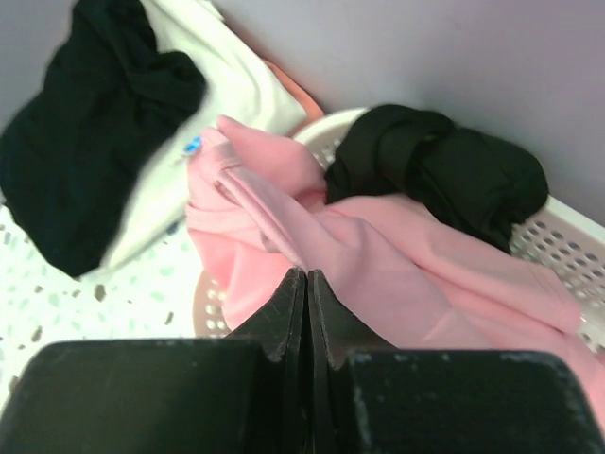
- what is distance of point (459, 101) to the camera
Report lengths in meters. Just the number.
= 0.239
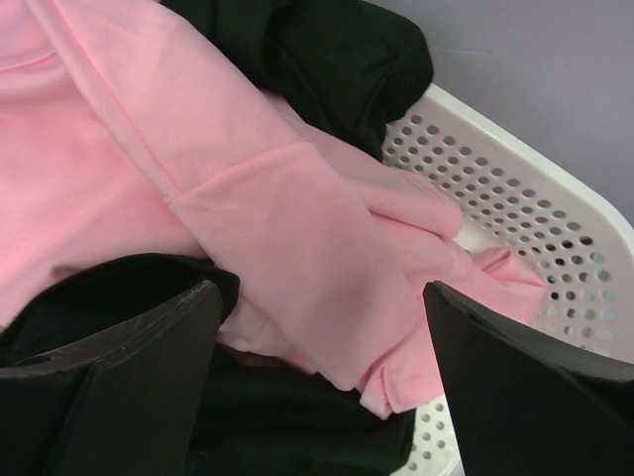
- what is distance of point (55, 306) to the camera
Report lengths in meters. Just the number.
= 0.159
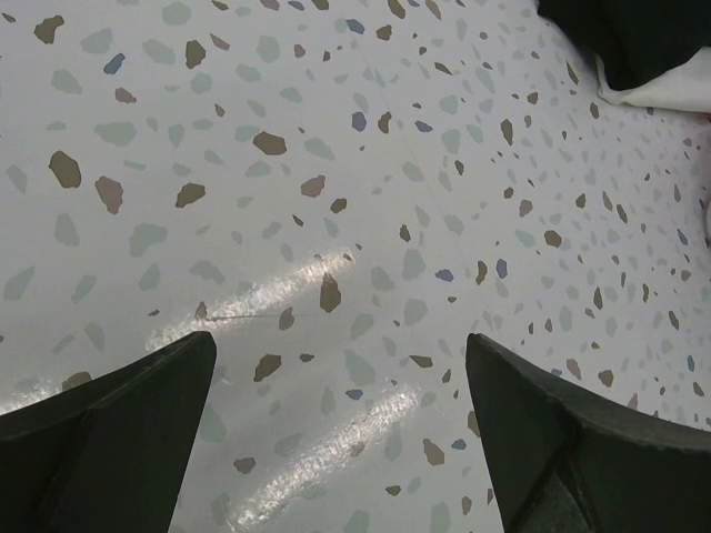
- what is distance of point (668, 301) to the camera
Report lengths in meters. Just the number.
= 0.433
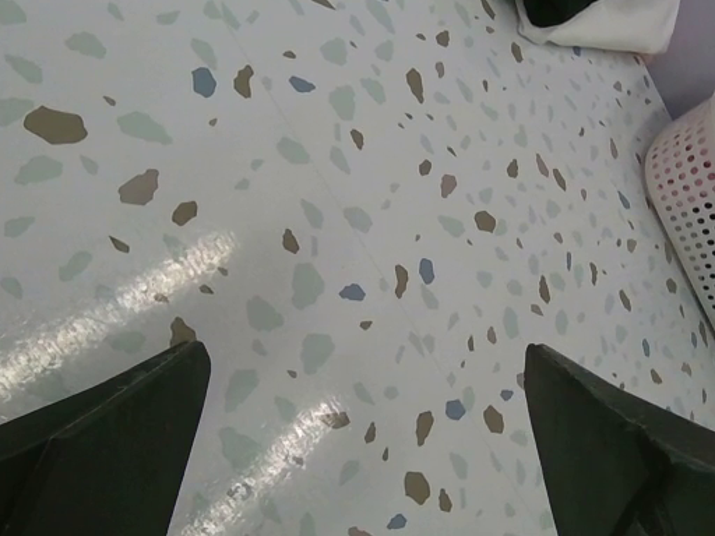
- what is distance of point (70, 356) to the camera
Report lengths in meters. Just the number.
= 0.206
